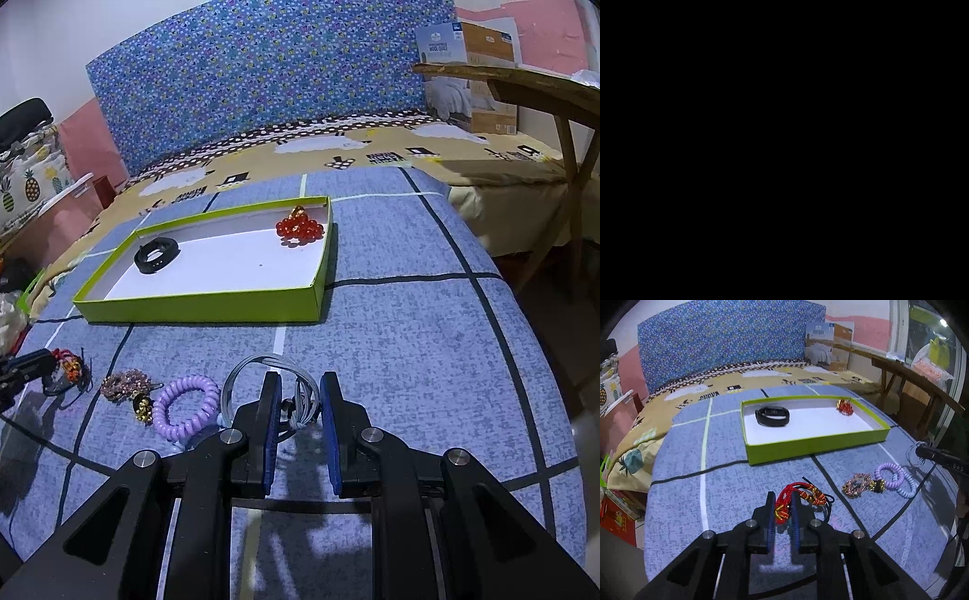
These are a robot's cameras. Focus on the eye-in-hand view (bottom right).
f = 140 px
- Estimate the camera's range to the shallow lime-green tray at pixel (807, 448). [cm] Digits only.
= 19.3
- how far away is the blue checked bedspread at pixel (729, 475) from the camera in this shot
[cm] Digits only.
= 17.5
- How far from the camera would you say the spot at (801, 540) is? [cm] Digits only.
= 6.4
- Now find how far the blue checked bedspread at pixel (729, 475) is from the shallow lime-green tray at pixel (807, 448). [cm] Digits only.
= 11.2
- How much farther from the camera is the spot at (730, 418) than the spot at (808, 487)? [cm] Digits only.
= 13.7
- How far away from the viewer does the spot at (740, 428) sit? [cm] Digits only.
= 25.3
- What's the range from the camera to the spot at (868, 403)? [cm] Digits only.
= 39.0
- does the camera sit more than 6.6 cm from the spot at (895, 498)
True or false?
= true
